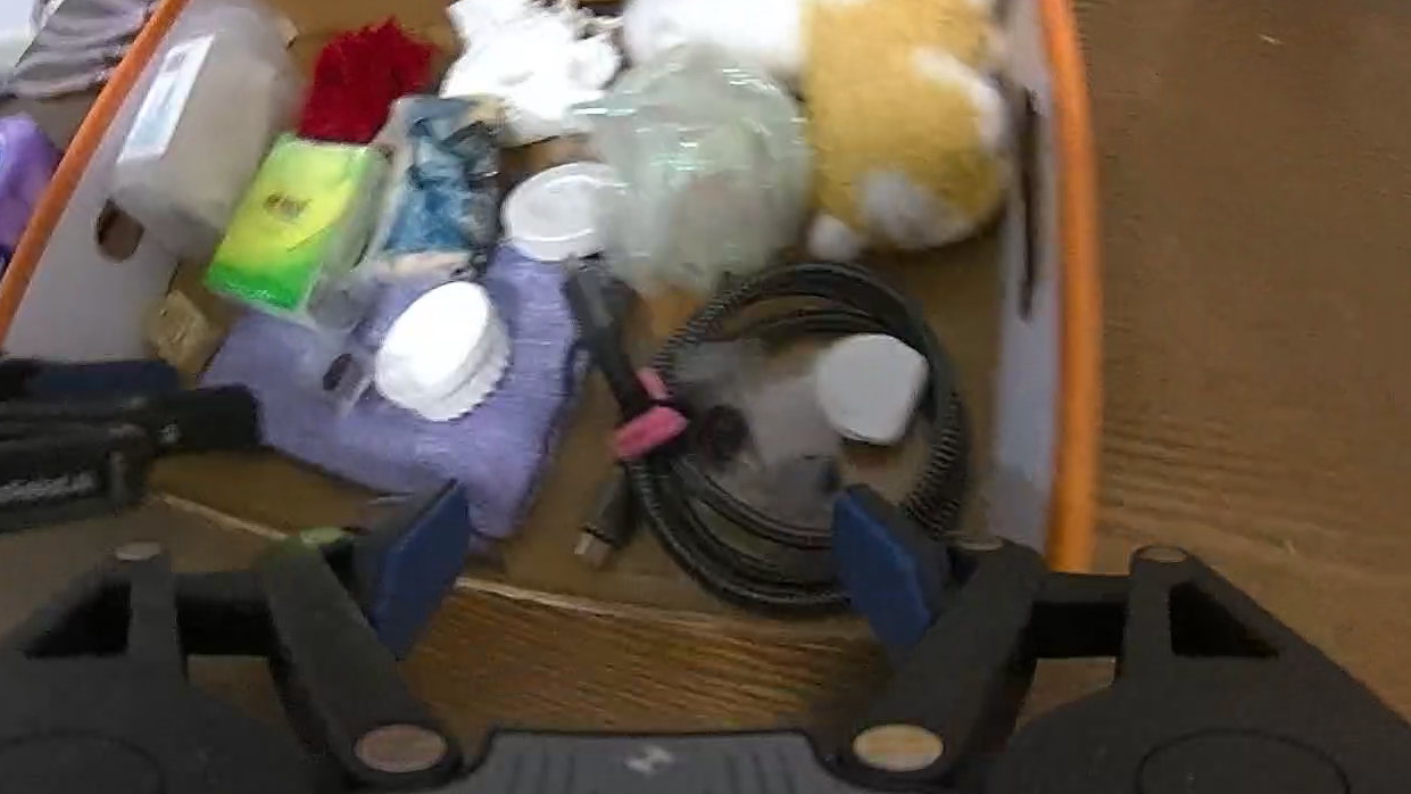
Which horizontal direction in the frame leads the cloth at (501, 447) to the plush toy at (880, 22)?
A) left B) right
B
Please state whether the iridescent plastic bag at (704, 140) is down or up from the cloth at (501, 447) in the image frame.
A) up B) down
A
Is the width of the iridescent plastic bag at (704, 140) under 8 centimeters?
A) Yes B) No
A
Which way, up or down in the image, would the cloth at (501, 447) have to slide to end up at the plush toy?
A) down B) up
B
